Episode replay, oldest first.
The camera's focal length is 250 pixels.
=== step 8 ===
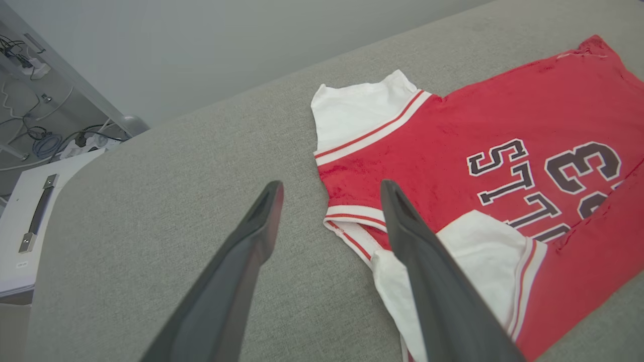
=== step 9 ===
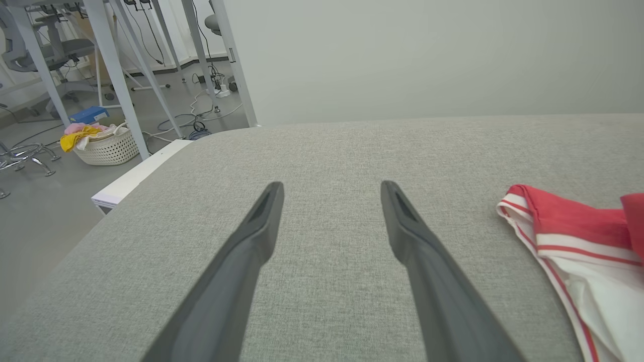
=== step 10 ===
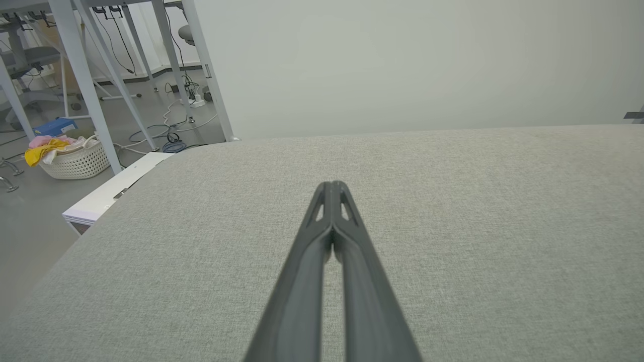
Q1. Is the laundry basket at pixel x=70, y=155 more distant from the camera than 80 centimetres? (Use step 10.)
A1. Yes.

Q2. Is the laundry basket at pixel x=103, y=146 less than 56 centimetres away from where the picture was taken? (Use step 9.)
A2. No.

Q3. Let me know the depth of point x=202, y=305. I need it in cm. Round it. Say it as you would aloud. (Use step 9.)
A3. Six centimetres.

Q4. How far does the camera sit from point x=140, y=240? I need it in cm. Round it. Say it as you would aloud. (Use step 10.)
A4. Twenty-nine centimetres.

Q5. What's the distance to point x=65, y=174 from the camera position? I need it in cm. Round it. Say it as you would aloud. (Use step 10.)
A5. One hundred ten centimetres.

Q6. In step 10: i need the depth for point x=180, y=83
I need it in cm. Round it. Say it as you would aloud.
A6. One hundred forty-eight centimetres.

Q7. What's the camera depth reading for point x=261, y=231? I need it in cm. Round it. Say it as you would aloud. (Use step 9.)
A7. Eight centimetres.

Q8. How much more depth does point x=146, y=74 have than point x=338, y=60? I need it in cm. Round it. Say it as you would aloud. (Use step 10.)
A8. One hundred eighty-five centimetres.

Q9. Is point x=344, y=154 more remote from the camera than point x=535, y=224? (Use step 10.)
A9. Yes.

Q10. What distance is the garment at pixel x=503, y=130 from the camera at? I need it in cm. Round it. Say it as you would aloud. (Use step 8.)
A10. Twenty-seven centimetres.

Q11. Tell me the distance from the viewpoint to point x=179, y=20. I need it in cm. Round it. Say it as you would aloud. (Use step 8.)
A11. Forty-six centimetres.

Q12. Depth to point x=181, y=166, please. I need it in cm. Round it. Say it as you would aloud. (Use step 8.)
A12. Thirty-one centimetres.

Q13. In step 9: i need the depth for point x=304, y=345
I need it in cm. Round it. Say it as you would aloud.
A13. Sixteen centimetres.

